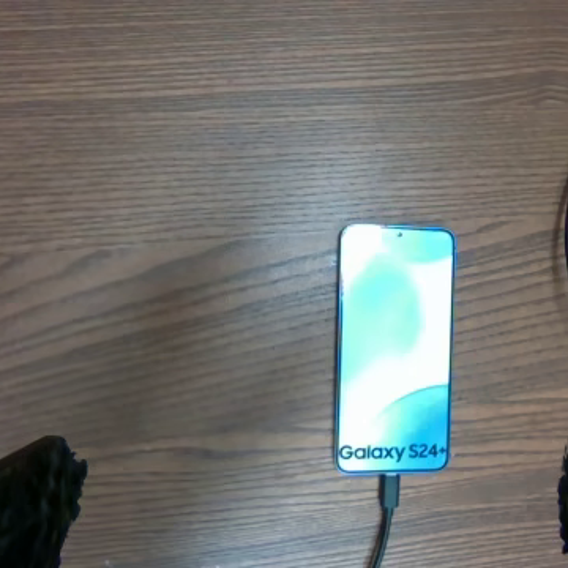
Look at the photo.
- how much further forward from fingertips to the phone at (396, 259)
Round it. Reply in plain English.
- Along the tool axis, the phone at (396, 259) sits beyond the tool tip by 23 centimetres.
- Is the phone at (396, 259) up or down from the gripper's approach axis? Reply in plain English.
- In the gripper's own frame, pointing straight at the phone at (396, 259) requires the gripper to move down.
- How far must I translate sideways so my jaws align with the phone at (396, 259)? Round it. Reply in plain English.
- The sideways correction needed to align the end effector with the phone at (396, 259) is 5 centimetres to the right.
